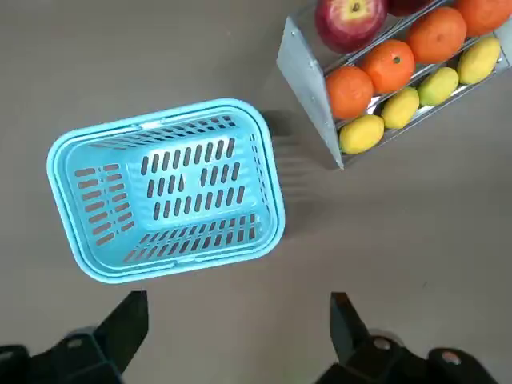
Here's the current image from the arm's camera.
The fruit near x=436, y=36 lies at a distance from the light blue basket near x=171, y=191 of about 50.9 cm.
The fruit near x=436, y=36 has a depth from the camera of 42.2 cm.
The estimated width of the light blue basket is 31.9 cm.
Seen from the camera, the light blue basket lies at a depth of 62.4 cm.
